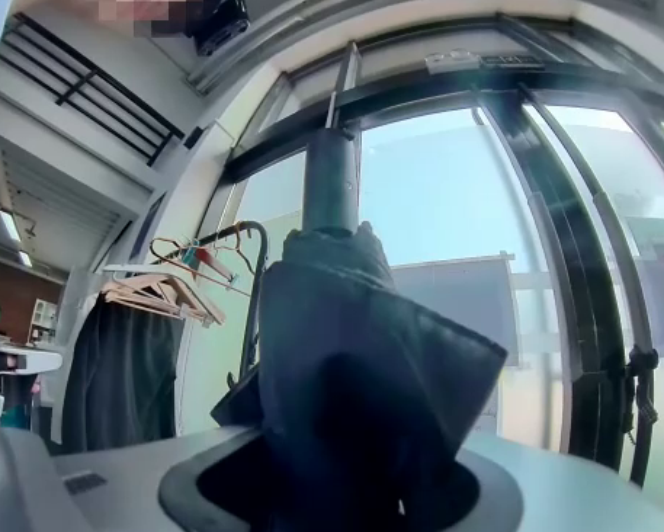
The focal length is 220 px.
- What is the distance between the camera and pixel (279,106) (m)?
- 2.16 m
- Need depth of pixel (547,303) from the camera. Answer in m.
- 0.42 m
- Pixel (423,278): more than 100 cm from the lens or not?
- no
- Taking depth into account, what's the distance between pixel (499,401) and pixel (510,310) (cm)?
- 23 cm
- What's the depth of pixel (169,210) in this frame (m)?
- 1.14 m
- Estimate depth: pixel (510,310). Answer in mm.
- 459 mm
